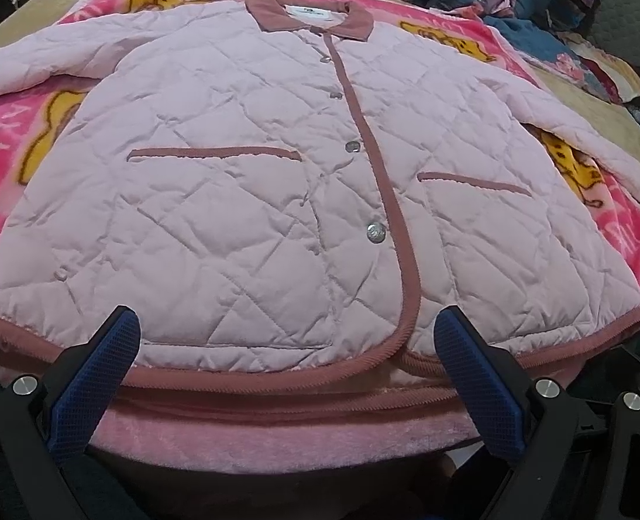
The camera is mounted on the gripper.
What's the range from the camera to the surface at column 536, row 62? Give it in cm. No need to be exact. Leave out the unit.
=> 77
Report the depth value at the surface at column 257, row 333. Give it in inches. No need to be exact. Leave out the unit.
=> 8
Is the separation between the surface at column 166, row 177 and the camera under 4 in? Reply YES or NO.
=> NO
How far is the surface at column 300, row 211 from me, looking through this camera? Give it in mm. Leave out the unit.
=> 252
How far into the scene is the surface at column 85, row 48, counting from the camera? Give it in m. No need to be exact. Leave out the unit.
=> 0.33
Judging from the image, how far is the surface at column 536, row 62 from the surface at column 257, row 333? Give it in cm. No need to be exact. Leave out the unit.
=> 104
